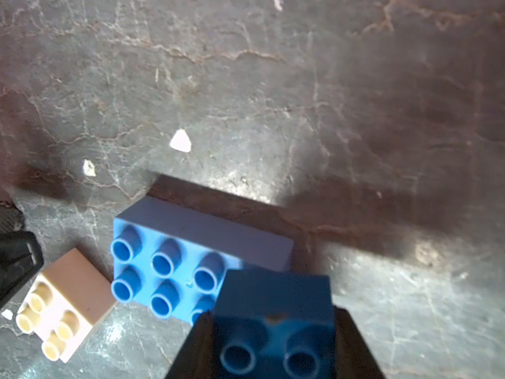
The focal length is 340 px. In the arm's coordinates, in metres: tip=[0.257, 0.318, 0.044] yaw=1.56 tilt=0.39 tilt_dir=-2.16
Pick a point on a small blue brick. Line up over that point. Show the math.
Small blue brick: pixel (273, 347)
Going straight down, the gripper lands at: (266, 334)
Gap right in the image ≈ 0.004 m
Gap up in the image ≈ 0.003 m
Image right, in the arm's axes = (cos(yaw), sin(yaw)) = (cos(1.56), sin(1.56)) = (0.011, 1.000)
Image up, in the arm's axes = (-sin(yaw), cos(yaw)) = (-1.000, 0.011)
Move = gap right × image right + gap up × image up = 0.004 × (0.011, 1.000) + 0.003 × (-1.000, 0.011) = (-0.003, 0.004) m
New position = tip + move = (0.257, 0.318) + (-0.003, 0.004) = (0.254, 0.322) m
Distance to move = √((-0.003)² + 0.004²) = 0.005 m
Already lined up (within 0.02 m)? 0.005 < 0.02, so yes
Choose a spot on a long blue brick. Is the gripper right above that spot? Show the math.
Long blue brick: pixel (185, 253)
Going straight down, the gripper lands at: (266, 334)
Gap right in the image ≈ -0.035 m
Gap up in the image ≈ 0.009 m
Image right, in the arm's axes = (cos(yaw), sin(yaw)) = (cos(1.56), sin(1.56)) = (0.011, 1.000)
Image up, in the arm's axes = (-sin(yaw), cos(yaw)) = (-1.000, 0.011)
Move = gap right × image right + gap up × image up = -0.035 × (0.011, 1.000) + 0.009 × (-1.000, 0.011) = (-0.009, -0.035) m
New position = tip + move = (0.257, 0.318) + (-0.009, -0.035) = (0.248, 0.283) m
Distance to move = √((-0.009)² + (-0.035)²) = 0.036 m
Lined up (within 0.02 m)? 0.036 ≥ 0.02, so no
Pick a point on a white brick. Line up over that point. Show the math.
White brick: pixel (62, 305)
Going straight down, the gripper lands at: (266, 334)
Gap right in the image ≈ -0.097 m
Gap up in the image ≈ -0.027 m (as if seen from straight overhead; perspective puts the point's pixel above the landing spot)
Image right, in the arm's axes = (cos(yaw), sin(yaw)) = (cos(1.56), sin(1.56)) = (0.011, 1.000)
Image up, in the arm's axes = (-sin(yaw), cos(yaw)) = (-1.000, 0.011)
Move = gap right × image right + gap up × image up = -0.097 × (0.011, 1.000) + (-0.027) × (-1.000, 0.011) = (0.026, -0.097) m
New position = tip + move = (0.257, 0.318) + (0.026, -0.097) = (0.283, 0.221) m
Distance to move = √(0.026² + (-0.097)²) = 0.100 m
Already lined up (within 0.02 m)? 0.100 ≥ 0.02, so no
